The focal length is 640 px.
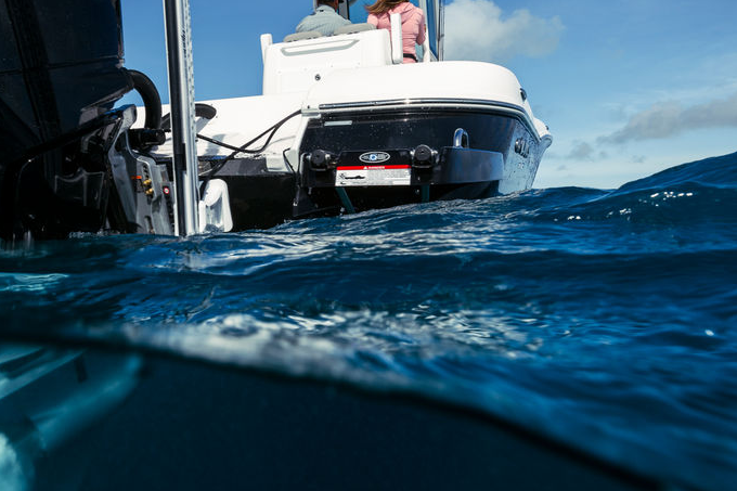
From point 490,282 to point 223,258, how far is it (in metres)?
0.97

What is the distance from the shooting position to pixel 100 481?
1.39 m

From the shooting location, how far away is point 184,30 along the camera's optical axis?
283 cm

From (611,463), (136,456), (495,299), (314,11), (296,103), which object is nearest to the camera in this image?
(611,463)

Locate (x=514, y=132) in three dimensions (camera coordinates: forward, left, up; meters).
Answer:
(5.14, -1.07, 0.87)

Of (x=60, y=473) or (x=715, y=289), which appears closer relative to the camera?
(x=60, y=473)

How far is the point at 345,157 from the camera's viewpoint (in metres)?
4.20

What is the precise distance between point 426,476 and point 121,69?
1.95 metres

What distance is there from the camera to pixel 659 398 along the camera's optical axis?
4.51 ft

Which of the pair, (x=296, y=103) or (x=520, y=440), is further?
(x=296, y=103)

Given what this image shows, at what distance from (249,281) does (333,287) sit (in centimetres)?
28

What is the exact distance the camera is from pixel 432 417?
4.82ft

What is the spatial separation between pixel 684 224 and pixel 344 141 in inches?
81.3

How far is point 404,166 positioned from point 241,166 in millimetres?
1184

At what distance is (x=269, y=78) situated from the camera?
246 inches

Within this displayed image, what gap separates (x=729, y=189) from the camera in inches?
132

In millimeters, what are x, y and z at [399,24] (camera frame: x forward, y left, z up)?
(6175, -266, 2114)

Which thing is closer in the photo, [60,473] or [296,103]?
[60,473]

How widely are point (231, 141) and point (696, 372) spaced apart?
397 centimetres

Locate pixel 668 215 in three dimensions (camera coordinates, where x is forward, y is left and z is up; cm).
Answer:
(307, -127, 14)

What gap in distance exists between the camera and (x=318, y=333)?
5.23 feet

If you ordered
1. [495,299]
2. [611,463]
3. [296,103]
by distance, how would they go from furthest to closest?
[296,103] → [495,299] → [611,463]

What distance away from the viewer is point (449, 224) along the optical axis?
3239 millimetres
